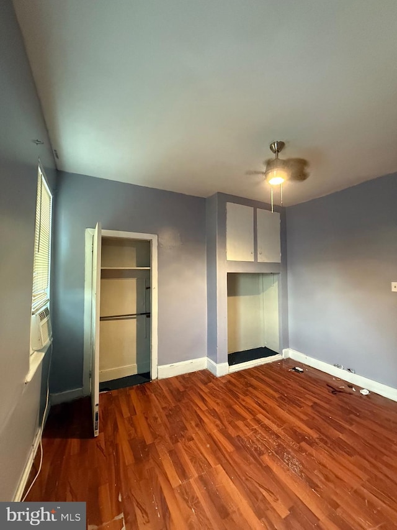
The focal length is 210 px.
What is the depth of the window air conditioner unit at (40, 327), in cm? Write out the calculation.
Opposite edges: (41, 307), (40, 350)
True size ≈ 35.3 cm
Size in pixels = √((41 - 40)² + (350 - 307)²) = 43 px
Depth = focal length × true size / size in pixels = 210 × 35.3 / 43 = 172.4 cm
